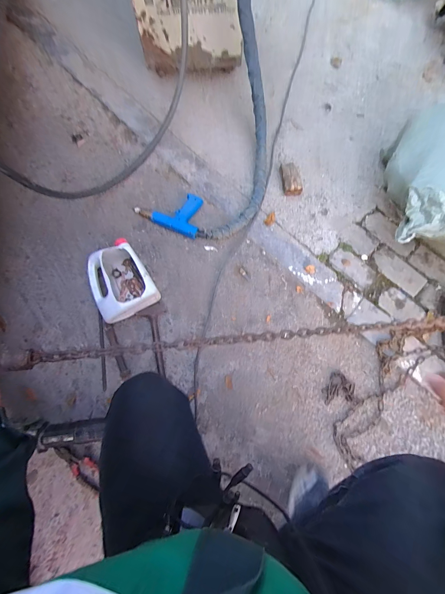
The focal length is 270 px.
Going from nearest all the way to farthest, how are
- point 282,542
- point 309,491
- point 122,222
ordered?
point 282,542
point 309,491
point 122,222

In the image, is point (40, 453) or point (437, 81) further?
point (437, 81)

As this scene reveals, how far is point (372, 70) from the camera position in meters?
1.24

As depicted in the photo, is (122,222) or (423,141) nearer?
(423,141)

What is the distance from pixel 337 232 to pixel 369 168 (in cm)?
32.6

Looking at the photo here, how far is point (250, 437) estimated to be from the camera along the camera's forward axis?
78.5 cm

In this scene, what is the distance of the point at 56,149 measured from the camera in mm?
1081

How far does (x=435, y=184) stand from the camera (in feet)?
2.45

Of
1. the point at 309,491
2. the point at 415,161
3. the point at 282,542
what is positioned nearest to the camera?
the point at 282,542

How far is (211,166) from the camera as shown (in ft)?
3.49

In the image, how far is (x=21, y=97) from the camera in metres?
1.16

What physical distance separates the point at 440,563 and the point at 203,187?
3.513ft

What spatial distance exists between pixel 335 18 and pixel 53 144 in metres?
1.44

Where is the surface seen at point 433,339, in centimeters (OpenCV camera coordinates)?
(67.4, 13.5, 87.8)

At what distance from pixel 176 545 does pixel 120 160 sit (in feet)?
3.86

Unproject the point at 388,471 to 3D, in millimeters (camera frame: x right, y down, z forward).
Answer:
(252, 264, 416)

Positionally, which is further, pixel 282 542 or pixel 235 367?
pixel 235 367

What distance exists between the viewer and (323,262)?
95.8 cm

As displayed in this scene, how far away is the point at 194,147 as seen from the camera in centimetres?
108.2

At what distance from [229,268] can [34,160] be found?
0.87 metres

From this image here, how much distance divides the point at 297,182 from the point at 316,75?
0.62 metres

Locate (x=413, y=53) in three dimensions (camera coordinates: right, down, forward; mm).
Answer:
(892, -1134, 1281)

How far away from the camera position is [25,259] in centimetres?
94.5
